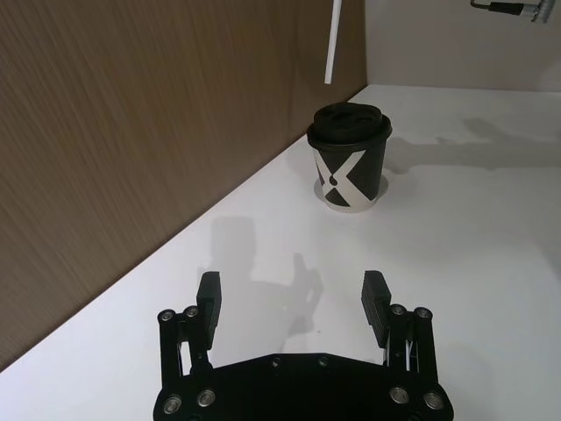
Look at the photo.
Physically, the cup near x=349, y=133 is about 123 millimeters in length.
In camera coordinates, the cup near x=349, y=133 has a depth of 347 millimeters.
